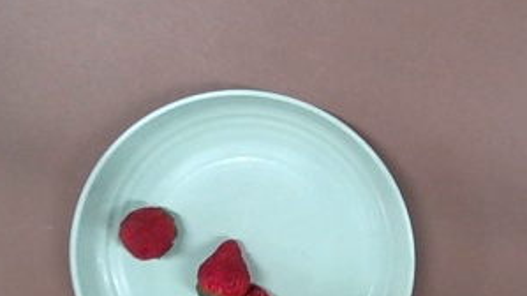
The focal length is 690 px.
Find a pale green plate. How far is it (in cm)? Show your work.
Location: (311, 155)
Opposite edges: (69, 257), (415, 257)
Span in pixels = 415 − 69 = 346 px
Real span ≈ 19.9 cm
Distance from the camera = focal length × real span / span in pixels = 690 × 19.9 / 346 = 39.7 cm
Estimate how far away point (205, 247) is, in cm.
41.5
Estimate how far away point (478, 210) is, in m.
0.418
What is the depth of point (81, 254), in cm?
39.5
